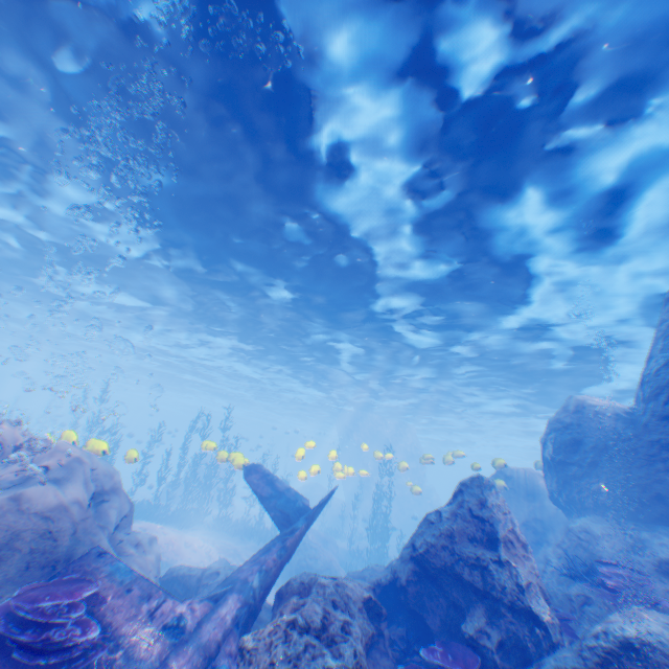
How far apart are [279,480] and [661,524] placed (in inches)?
410

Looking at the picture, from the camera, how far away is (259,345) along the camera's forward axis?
83.8 feet

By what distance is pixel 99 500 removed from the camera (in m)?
8.05

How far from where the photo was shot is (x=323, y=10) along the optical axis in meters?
6.57

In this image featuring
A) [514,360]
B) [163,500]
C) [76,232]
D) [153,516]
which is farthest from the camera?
[163,500]

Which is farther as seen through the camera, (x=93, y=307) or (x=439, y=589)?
(x=93, y=307)

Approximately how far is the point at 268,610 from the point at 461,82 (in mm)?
12962

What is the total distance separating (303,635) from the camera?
4770 millimetres

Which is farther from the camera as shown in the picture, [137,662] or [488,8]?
[488,8]

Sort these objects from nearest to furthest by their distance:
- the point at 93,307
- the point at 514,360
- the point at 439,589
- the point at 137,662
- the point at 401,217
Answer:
the point at 137,662
the point at 439,589
the point at 401,217
the point at 514,360
the point at 93,307

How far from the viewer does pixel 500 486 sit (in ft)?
49.0

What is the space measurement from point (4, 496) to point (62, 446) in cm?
168

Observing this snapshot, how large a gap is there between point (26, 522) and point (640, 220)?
16.4m

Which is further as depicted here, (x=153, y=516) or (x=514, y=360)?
(x=153, y=516)

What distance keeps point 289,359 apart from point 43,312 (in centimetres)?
2044

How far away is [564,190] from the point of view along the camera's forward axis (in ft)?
30.2

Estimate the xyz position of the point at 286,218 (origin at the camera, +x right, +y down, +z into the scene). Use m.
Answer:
(-1.73, -4.21, 12.19)

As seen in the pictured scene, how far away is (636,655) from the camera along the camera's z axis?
4.95m

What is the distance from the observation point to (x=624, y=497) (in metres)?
9.02

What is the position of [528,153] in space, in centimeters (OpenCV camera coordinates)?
(489, -457, 844)

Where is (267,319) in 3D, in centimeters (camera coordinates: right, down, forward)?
(-419, -94, 2078)

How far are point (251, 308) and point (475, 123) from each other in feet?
48.6

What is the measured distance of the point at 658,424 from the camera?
849 centimetres
